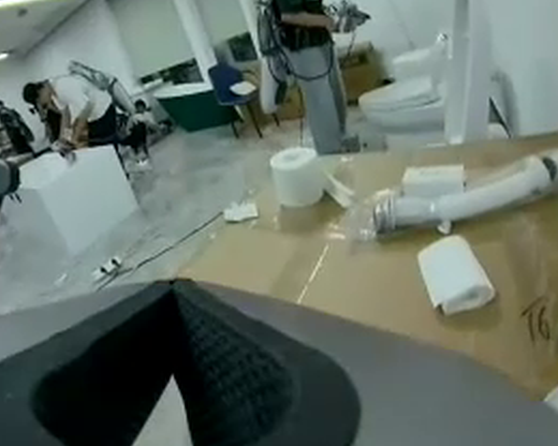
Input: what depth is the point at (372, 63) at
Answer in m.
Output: About 3.090m
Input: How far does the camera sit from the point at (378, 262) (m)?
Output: About 0.555m
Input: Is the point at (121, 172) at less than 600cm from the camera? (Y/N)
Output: Y
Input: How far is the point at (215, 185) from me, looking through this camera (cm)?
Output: About 264.5cm
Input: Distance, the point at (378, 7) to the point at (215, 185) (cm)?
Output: About 251.9cm
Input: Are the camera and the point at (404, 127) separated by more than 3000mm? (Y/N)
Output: N
